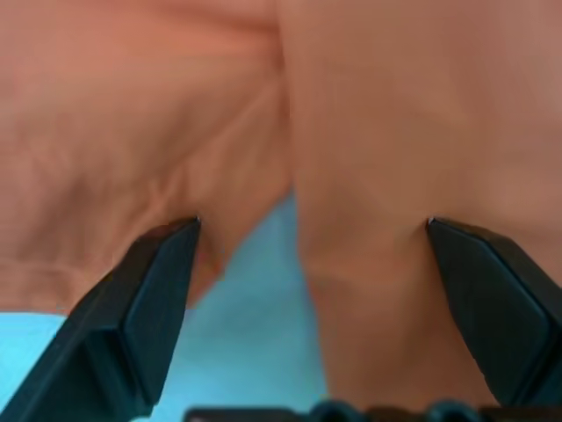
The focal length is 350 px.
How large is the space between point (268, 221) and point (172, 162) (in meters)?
0.031

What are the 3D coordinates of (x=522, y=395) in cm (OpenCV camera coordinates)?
(4.9, 3.8, 6.9)

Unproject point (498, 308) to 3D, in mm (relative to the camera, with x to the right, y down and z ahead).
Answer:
(46, 21, 72)

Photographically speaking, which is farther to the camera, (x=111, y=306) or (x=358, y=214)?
(x=358, y=214)

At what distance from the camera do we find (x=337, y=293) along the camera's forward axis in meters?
0.098

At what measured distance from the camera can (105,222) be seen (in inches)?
3.63

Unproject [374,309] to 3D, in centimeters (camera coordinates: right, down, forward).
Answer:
(2.6, 2.8, 9.7)

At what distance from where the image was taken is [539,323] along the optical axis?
0.062 m

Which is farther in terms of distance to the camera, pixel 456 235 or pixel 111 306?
pixel 456 235

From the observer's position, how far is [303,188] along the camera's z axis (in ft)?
0.308

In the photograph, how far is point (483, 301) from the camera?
0.251 feet

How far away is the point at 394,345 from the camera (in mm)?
99

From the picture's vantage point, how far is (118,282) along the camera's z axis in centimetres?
6.7

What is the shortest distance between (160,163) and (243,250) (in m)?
0.034

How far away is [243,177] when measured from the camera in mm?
95

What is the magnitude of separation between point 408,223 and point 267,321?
0.055m

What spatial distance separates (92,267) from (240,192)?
4.5cm

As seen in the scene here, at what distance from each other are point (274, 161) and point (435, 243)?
0.050 meters

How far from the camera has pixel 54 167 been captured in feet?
0.277

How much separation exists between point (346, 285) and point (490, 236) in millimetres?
38
